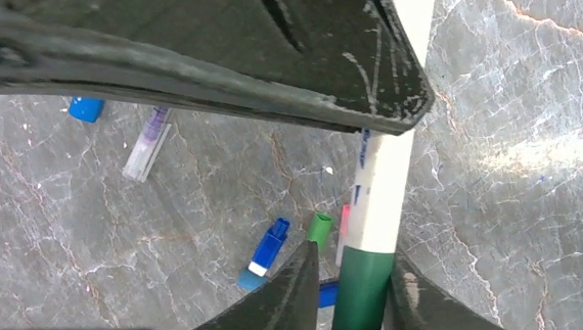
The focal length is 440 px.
Give the depth of point (487, 84) relative to the camera. Reply in plain English.
Answer: Maybe 9.6 inches.
Can you tell how far point (148, 146) is from the camera? Reply in plain English.
Answer: Close to 11.8 inches.
What is the distance between point (297, 24) and point (189, 11), measured point to point? Reply in plain English.
Answer: I get 0.8 inches.
Tell me the distance from the camera to point (582, 228). Reply in plain English.
Answer: Around 9.6 inches.
How far is point (72, 187) from me, looking through this camera? Reply in plain English.
Answer: It's 12.8 inches away.
How far away from the viewer does point (189, 11) sit? Reply in plain English.
Answer: Roughly 2.6 inches from the viewpoint.
